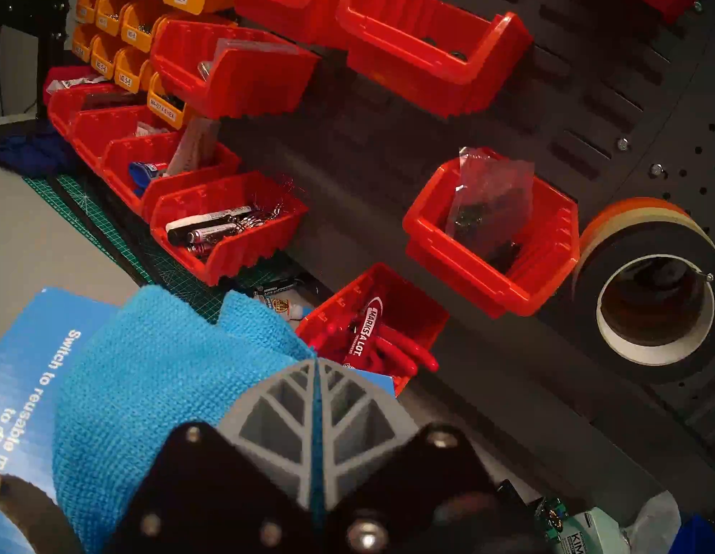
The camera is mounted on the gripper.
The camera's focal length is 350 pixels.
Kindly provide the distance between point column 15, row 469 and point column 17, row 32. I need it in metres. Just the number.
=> 2.090
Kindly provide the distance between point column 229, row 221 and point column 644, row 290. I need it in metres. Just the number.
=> 0.437
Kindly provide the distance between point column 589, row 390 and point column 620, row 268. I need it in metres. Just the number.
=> 0.221
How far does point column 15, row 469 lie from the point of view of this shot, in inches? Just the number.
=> 3.3
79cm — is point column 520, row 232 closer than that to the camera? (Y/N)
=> Y
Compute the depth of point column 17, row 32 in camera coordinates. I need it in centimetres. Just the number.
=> 106.7
